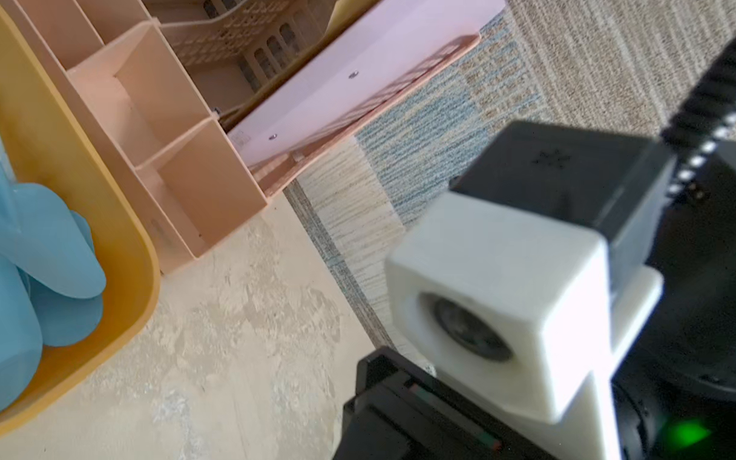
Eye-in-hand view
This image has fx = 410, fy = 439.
Query: Tell me how far into the scene the surface at column 372, row 6 sits, measured from the camera. [cm]
Result: 30.2 cm
Query: Can you tell how far the surface at column 456, row 259 is from the camera? [cm]
Result: 7.1 cm
Query: Estimate the distance that separates the surface at column 372, row 6 and the surface at column 233, row 228. [cm]
Result: 20.5 cm
Query: Is the surface at column 439, row 342 or is the surface at column 233, row 228 the farther one from the camera?
Result: The surface at column 233, row 228
Query: Say the depth of the surface at column 184, row 163. [cm]
Result: 33.9 cm
